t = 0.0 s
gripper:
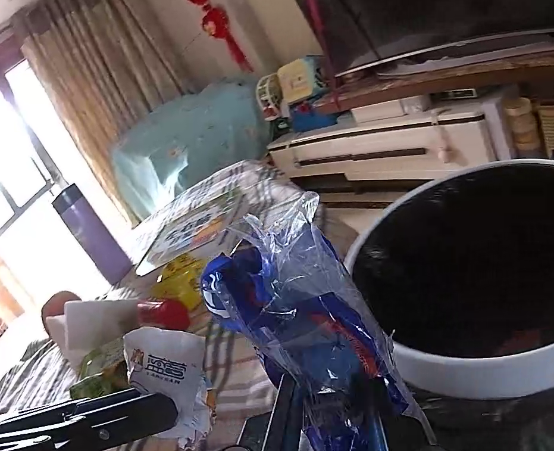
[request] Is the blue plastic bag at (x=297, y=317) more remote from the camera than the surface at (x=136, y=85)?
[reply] No
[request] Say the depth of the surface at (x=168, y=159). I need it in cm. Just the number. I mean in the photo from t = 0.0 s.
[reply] 191.3
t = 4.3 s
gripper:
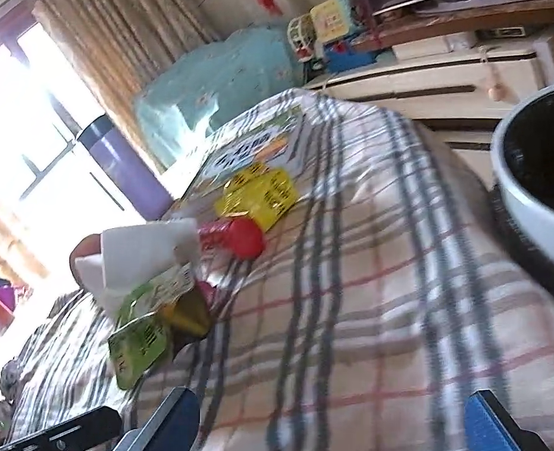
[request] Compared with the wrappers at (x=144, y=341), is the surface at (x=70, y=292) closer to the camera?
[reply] No
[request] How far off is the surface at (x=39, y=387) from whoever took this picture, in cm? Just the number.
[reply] 38.8
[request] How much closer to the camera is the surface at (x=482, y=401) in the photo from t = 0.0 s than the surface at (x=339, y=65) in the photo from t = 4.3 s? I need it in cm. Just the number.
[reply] 139.5
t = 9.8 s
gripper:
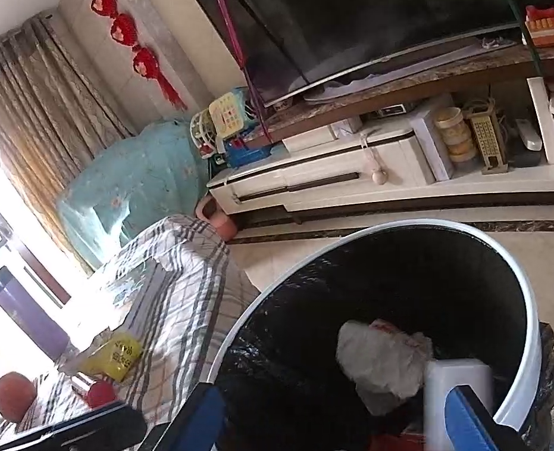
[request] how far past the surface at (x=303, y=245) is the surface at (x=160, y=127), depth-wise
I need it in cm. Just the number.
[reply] 62.5
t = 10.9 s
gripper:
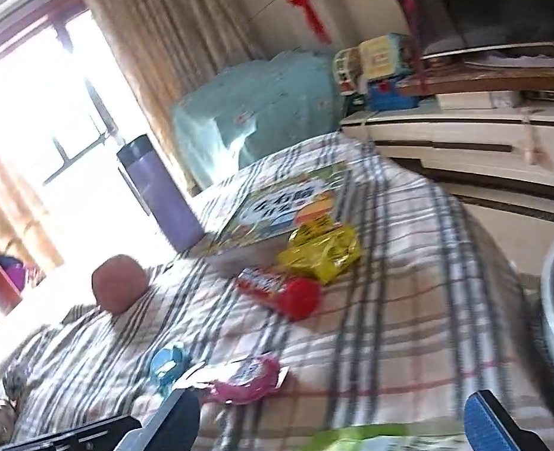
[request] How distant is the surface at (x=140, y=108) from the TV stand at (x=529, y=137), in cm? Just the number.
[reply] 218.9
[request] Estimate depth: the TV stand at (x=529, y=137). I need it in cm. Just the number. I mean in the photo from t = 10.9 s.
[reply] 90.9
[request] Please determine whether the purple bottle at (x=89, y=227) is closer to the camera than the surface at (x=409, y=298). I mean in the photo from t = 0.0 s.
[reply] No
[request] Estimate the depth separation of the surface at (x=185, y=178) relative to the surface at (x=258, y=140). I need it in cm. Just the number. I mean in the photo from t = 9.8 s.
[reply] 43.4
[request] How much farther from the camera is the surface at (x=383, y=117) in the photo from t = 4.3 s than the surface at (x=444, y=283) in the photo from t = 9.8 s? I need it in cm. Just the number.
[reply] 12.9
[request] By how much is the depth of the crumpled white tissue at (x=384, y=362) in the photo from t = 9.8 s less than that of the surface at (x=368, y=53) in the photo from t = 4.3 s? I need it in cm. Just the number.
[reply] 110.9
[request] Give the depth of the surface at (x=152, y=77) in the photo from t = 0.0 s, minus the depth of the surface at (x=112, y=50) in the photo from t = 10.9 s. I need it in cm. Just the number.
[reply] 43.7
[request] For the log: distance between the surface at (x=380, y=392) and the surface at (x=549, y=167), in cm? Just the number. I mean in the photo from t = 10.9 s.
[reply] 108.7
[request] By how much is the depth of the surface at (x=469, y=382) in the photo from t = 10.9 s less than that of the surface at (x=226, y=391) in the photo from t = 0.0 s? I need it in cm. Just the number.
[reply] 7.9
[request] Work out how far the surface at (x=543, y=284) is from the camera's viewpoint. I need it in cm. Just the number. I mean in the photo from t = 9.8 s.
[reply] 66.4
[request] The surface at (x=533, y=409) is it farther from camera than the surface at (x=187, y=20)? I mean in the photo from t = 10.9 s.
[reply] No
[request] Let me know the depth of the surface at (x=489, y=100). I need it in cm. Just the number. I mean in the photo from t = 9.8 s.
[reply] 91.1
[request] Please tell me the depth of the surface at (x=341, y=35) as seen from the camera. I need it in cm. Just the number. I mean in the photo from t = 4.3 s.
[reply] 143.7
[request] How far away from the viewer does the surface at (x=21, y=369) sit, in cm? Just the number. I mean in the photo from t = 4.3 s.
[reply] 48.1
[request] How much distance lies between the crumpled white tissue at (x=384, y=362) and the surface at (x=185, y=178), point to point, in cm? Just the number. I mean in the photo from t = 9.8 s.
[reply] 173.7
